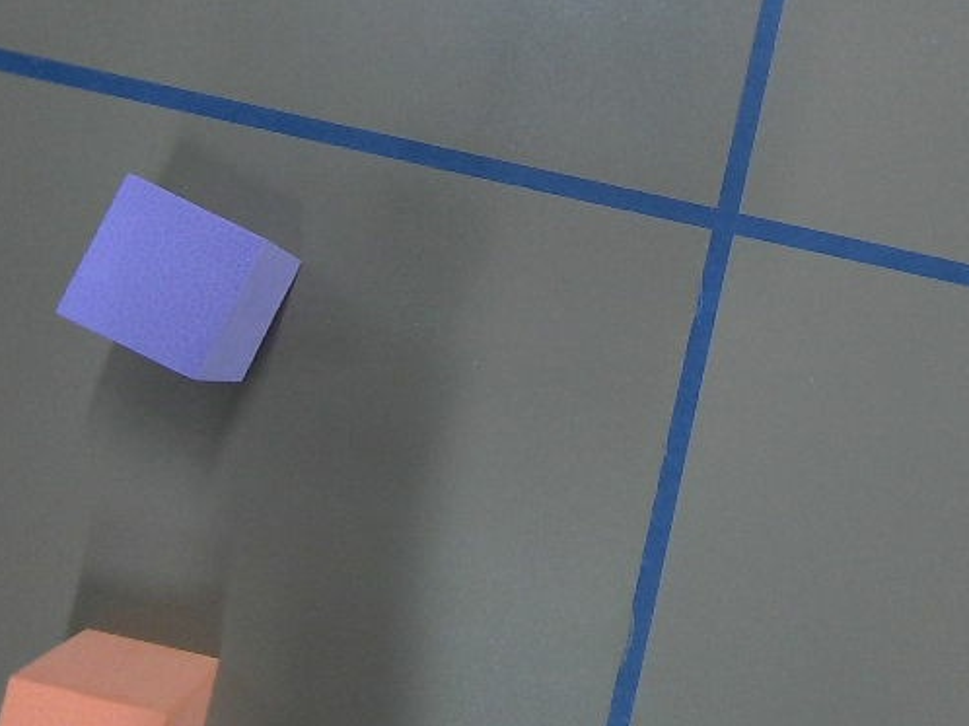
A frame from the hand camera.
What's the minimum gripper opening that fits around the purple block @ (176, 281)? Round it. Don't use digits.
Answer: eight centimetres
What's the camera's distance to the orange block @ (100, 715)? Round it. Don't use digits.
Answer: thirty-three centimetres
